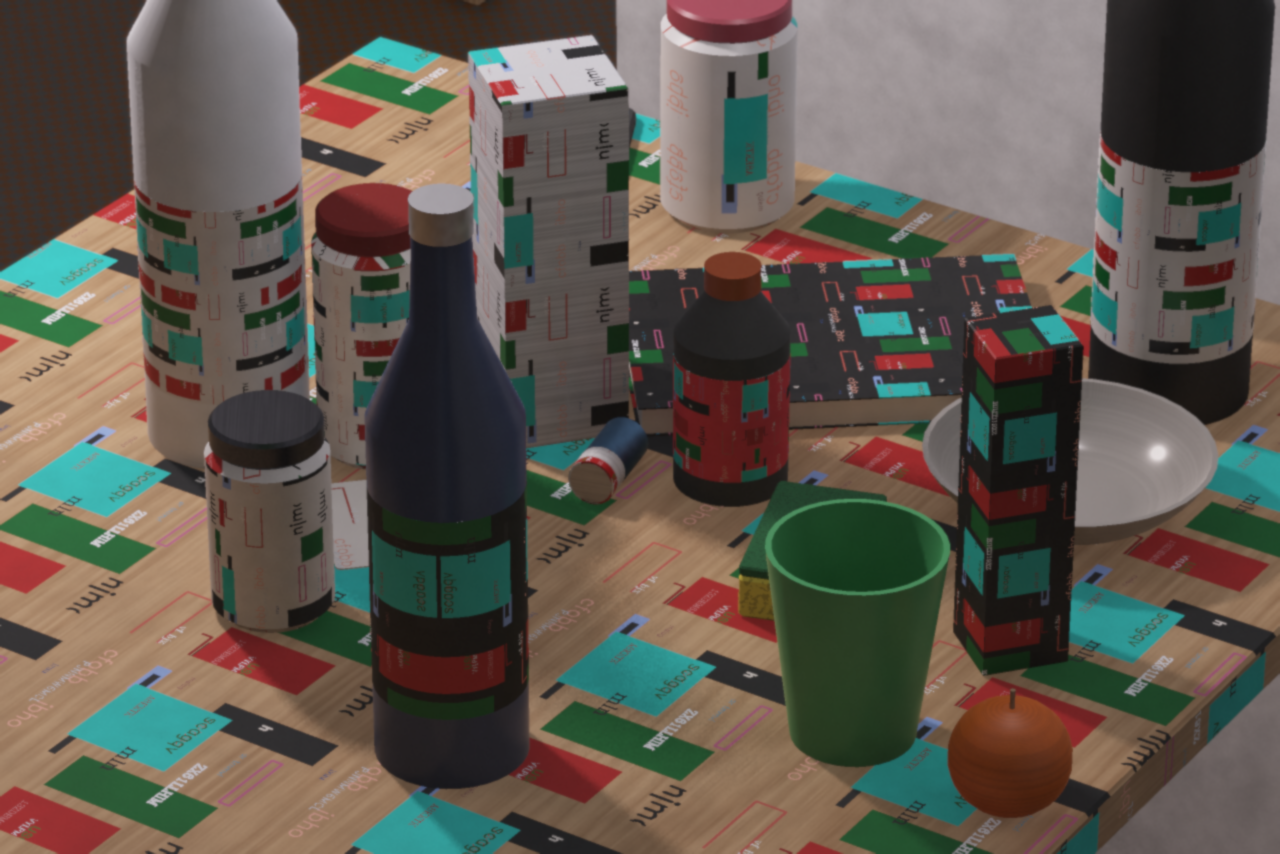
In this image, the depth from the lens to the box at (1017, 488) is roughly 2.55 m.
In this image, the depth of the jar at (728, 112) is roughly 2.97 m.
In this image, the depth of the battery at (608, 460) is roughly 2.74 m.
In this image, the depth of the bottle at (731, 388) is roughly 2.71 m.
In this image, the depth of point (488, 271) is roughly 2.77 m.
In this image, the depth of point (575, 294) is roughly 2.76 m.
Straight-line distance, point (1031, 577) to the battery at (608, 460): 0.27 m.
